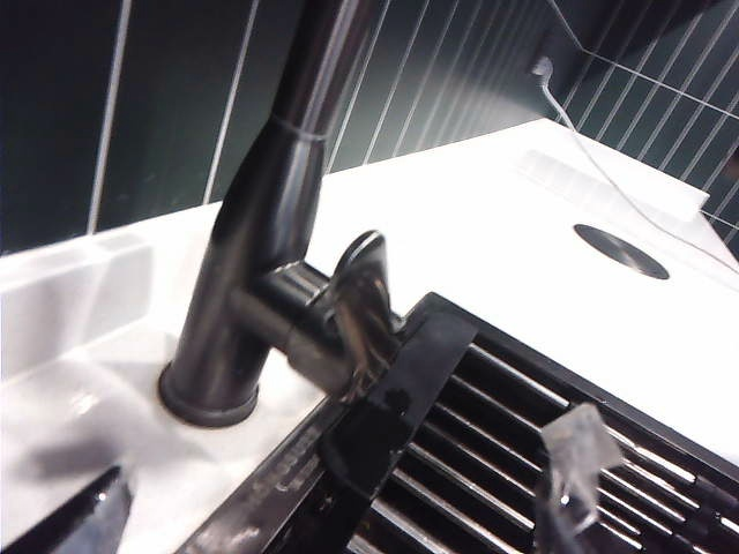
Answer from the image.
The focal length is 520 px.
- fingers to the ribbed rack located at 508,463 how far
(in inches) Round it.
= 14
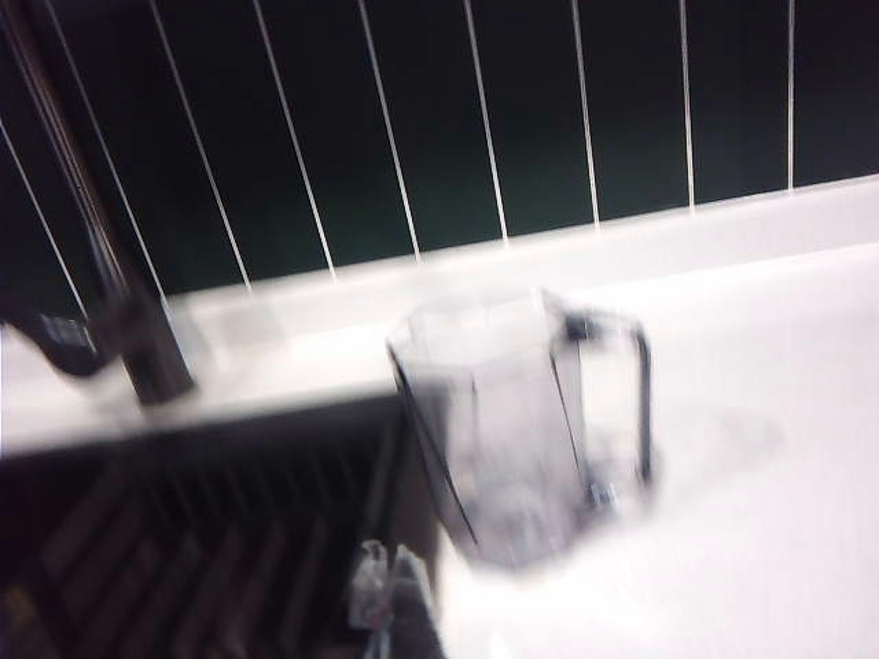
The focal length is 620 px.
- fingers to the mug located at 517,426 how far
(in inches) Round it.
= 7
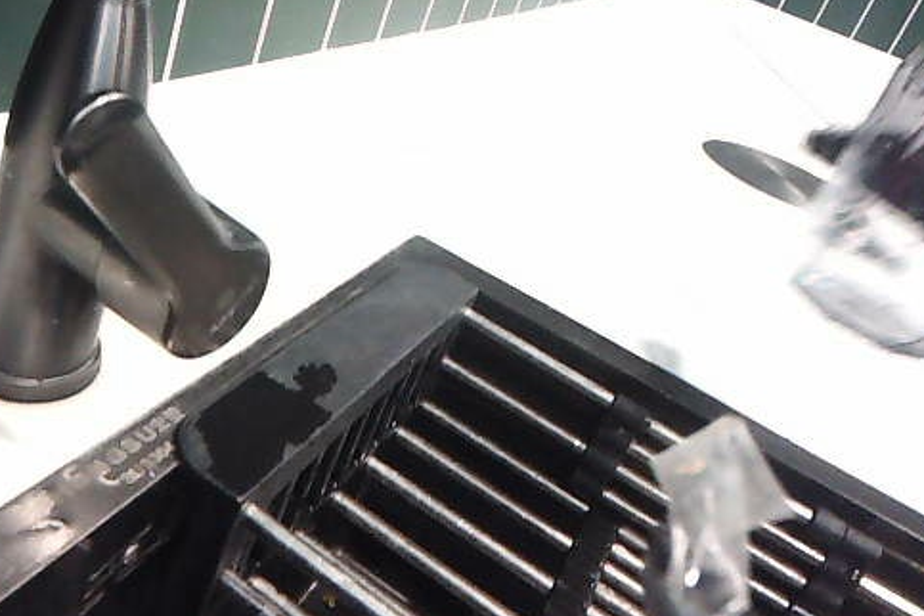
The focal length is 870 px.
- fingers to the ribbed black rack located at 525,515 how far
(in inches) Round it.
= 14
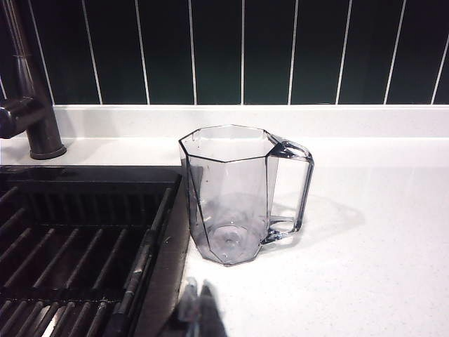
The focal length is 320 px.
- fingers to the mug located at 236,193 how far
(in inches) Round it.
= 6
